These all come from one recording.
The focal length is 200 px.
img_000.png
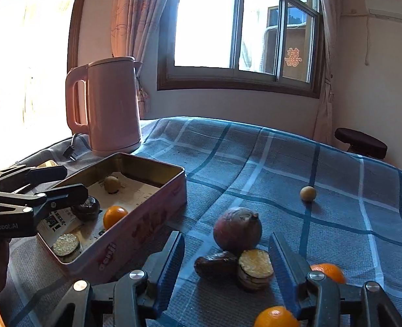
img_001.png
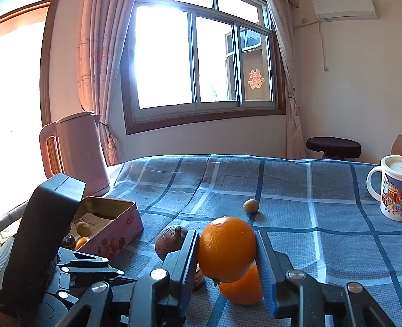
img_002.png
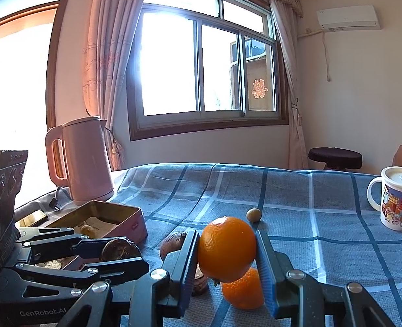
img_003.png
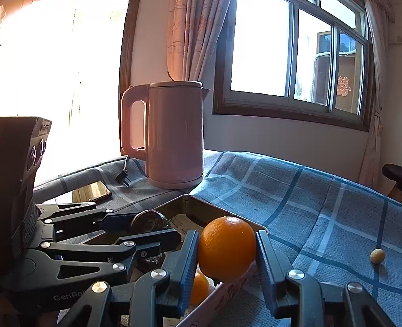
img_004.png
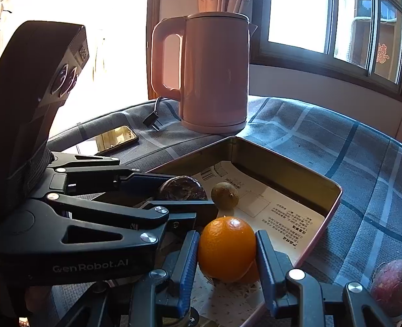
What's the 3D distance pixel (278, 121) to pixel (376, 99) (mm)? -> 1654 mm.
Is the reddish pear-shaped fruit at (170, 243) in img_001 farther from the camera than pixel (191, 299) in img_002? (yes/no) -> Yes.
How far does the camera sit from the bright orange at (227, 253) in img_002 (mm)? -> 96 mm.
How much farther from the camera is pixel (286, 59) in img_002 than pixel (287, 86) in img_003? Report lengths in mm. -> 626 mm.
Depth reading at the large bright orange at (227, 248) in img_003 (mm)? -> 96 mm.
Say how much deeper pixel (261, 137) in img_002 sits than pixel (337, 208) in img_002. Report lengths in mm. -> 1701 mm.
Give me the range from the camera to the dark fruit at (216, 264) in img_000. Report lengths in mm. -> 153 mm.
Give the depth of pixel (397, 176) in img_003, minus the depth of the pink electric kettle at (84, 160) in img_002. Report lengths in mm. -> 683 mm.
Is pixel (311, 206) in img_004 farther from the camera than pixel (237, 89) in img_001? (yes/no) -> No.
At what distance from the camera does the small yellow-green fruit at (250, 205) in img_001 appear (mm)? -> 330 mm.
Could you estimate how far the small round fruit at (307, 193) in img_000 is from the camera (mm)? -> 281 mm.
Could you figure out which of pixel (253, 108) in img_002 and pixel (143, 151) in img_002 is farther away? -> Pixel (253, 108) in img_002.
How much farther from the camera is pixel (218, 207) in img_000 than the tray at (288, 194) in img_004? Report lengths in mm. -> 55 mm.
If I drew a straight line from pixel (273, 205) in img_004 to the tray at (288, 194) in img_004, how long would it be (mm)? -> 28 mm.
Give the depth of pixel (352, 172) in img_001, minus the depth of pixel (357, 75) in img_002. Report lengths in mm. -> -1297 mm.
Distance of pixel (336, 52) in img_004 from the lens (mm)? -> 1066 mm.
